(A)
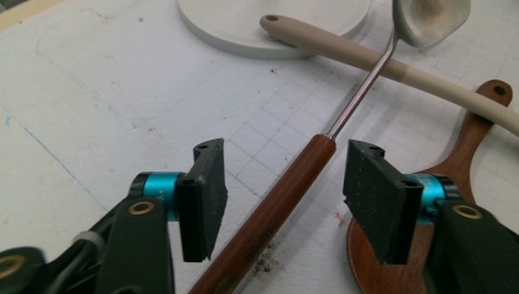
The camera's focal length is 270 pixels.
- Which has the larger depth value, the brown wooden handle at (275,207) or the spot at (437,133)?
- the spot at (437,133)
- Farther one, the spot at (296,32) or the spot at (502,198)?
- the spot at (296,32)
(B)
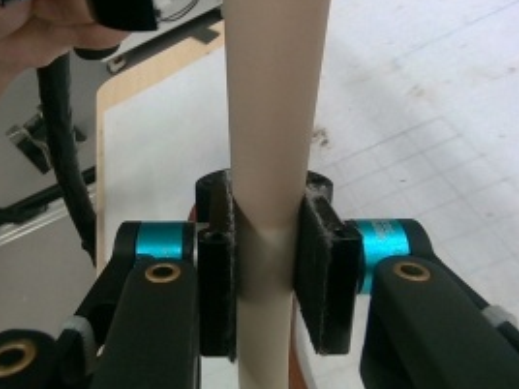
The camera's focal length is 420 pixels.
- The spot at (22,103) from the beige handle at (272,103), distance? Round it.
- ~237 cm
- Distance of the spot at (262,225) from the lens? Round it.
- ~9 cm
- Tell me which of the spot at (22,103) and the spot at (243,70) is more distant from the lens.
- the spot at (22,103)
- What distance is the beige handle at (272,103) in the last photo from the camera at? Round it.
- ~7 cm
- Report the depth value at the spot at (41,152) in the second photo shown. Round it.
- ~152 cm
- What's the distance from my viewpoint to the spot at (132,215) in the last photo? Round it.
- ~31 cm
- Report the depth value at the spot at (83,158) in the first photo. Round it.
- ~19 cm
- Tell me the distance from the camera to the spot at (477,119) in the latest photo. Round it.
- ~26 cm
